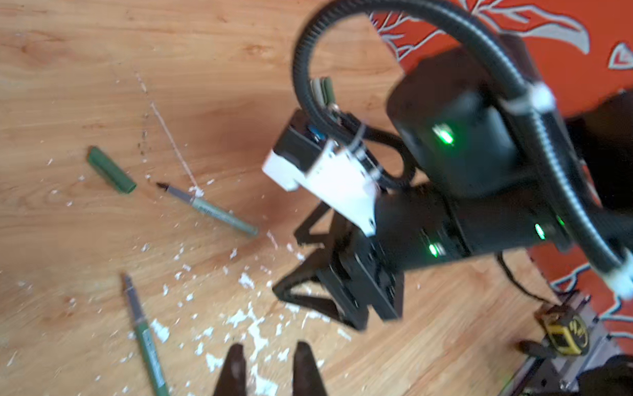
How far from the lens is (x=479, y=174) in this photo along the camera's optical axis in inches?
7.48

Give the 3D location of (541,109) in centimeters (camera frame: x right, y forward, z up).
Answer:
(9.3, 16.1, 3.6)

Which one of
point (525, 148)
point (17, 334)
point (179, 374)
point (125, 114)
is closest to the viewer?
point (525, 148)

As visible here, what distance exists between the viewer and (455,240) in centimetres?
23.8

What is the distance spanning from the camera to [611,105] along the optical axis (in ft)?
0.615

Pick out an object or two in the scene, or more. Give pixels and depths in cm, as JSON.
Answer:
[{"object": "pale green pen", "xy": [209, 211], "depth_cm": 37.0}]

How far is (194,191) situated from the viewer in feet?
1.235

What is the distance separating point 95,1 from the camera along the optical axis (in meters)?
0.409

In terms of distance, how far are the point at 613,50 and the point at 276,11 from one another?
0.548 metres

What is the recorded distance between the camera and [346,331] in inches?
16.22

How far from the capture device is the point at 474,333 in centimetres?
52.5

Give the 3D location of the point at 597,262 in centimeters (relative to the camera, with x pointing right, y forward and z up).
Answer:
(13.2, 19.3, -2.8)

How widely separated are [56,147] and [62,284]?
0.132 metres

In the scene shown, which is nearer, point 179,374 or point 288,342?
point 179,374

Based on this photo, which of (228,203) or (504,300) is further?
(504,300)

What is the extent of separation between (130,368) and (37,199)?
166mm

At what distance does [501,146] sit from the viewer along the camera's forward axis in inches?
7.03

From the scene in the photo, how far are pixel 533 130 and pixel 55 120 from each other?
400mm
